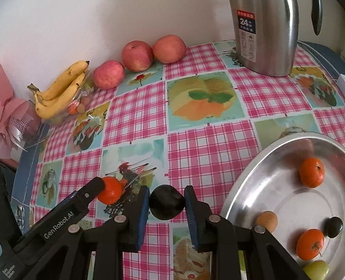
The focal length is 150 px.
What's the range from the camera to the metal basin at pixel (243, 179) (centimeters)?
Its depth is about 13.3 cm.
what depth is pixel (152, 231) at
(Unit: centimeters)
16.2 cm.
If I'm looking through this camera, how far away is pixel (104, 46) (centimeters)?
I'd estimate 31.2 cm.
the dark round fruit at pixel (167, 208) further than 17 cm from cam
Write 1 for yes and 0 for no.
0
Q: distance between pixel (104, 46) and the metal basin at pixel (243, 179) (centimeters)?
41.3 cm
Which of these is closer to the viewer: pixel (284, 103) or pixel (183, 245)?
Pixel (183, 245) sits closer.
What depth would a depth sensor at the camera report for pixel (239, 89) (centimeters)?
Maybe 22.3 cm.
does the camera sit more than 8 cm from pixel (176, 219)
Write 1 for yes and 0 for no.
1
